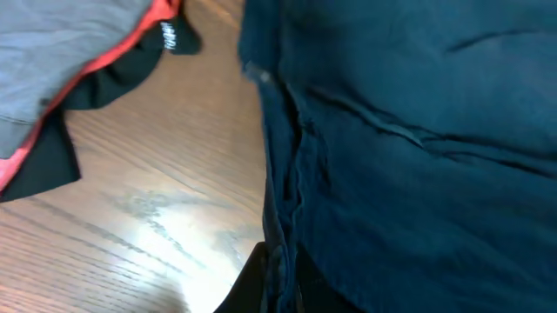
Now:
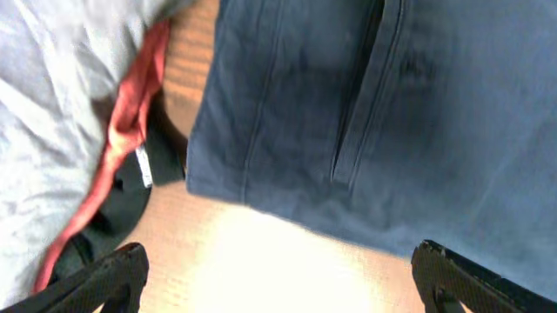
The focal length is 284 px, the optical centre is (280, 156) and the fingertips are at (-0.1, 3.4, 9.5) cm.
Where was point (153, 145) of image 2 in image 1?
[179, 25]
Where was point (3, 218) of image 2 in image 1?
[55, 30]
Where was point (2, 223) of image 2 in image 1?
[52, 33]
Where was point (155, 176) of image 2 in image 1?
[177, 43]
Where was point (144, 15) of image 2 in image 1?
out of view
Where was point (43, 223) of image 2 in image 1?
[91, 41]
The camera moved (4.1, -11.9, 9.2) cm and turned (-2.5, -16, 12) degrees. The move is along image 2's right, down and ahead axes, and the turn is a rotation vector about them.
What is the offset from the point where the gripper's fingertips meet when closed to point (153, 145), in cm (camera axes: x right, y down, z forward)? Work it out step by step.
Match in image 1: (179, 25)
Lens distortion: small
With the camera's turn undone = (179, 25) rotated by (2.5, 16, -12) degrees = (236, 34)
Shift in y = 34 - 145 = -111 px
Pixels from centre = 34 - 156 = -122 px
Depth = (focal length * move down - pixels from centre * move ahead) / shift = (284 * (-11.9) - (-122) * 9.2) / (-111) = (-3379.6 - (-1122.4)) / (-111) = -2257.2 / (-111) = 20.3 cm
Right of the camera = (x - centre x) * depth / focal length = (153 - 280) * 20.3 / 284 = -9.1 cm
Down from the camera = (y - centre y) * depth / focal length = (145 - 156) * 20.3 / 284 = -0.8 cm
From the fingertips = (right, down, depth) - fingertips = (-9.1, -0.8, 20.3) - (-0.1, 3.4, 9.5) = (-9.0, -4.2, 10.8) cm
Between the fingers? no
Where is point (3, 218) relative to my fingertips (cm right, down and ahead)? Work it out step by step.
Match in image 1: (55, 30)
Lens distortion: small
With the camera's turn undone = (55, 30) rotated by (2.5, 16, -12) degrees = (142, 72)
Shift in y = 72 - 218 = -146 px
Pixels from centre = 72 - 156 = -84 px
Depth = (focal length * move down - pixels from centre * move ahead) / shift = (284 * (-11.9) - (-84) * 9.2) / (-146) = (-3379.6 - (-772.8)) / (-146) = -2606.8 / (-146) = 17.9 cm
Right of the camera: about -17.7 cm
Down from the camera: about 4.0 cm
From the fingertips = (right, down, depth) - fingertips = (-17.7, 4.0, 17.9) - (-0.1, 3.4, 9.5) = (-17.6, 0.6, 8.4) cm
Between the fingers? no
